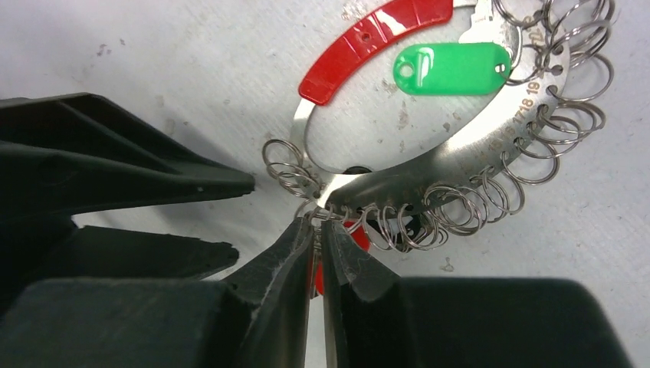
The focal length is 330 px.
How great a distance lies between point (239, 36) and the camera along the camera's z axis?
17.3 cm

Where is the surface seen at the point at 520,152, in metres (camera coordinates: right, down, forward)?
(0.091, -0.014, 0.151)

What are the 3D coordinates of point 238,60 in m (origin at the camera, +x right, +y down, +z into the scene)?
(-0.045, -0.065, 0.176)

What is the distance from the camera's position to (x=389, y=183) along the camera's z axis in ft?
0.54

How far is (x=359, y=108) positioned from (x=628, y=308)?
0.516 ft

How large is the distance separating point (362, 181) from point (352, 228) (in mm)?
25

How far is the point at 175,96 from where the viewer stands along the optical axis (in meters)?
0.19

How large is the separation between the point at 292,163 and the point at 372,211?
0.163ft

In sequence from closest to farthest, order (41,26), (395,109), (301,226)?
1. (301,226)
2. (395,109)
3. (41,26)

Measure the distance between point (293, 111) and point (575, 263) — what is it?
15.5cm

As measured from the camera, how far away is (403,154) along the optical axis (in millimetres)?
165

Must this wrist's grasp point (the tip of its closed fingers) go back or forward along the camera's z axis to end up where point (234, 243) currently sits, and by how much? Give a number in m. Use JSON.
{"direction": "forward", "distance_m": 0.051}

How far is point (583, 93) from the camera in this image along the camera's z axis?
0.14m

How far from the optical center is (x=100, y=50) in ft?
0.64

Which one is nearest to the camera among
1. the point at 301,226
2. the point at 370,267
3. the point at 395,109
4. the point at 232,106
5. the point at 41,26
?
the point at 370,267

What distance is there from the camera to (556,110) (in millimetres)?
144

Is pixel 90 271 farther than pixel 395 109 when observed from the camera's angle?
No

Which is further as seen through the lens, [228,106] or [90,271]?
[228,106]

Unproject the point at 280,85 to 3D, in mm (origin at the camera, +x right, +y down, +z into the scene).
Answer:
(-22, -51, 173)

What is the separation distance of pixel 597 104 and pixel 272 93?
148 millimetres

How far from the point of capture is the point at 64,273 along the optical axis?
0.13 metres

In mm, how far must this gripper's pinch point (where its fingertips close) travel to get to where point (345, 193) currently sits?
30

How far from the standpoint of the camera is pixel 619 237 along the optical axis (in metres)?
0.15

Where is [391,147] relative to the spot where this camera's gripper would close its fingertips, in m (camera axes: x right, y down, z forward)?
(0.037, -0.036, 0.016)

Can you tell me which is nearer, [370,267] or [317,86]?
[370,267]

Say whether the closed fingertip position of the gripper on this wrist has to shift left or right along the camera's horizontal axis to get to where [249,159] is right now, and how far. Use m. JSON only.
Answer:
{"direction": "left", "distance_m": 0.038}
